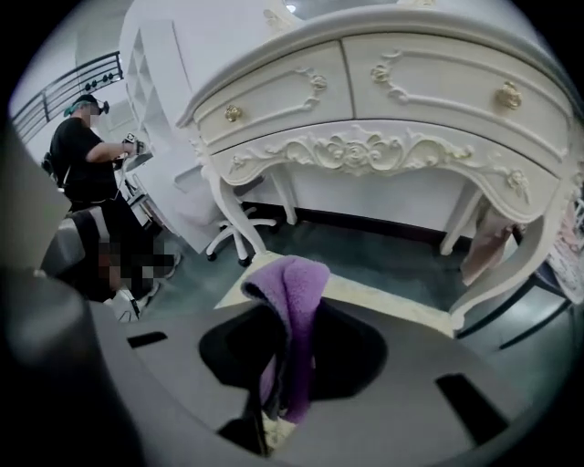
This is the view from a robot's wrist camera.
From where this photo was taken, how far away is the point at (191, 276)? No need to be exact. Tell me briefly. 33 inches, roughly.
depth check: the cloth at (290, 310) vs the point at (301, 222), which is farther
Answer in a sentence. That's the point at (301, 222).
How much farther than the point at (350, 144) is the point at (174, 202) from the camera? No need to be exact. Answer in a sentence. The point at (174, 202) sits 22 inches further back.
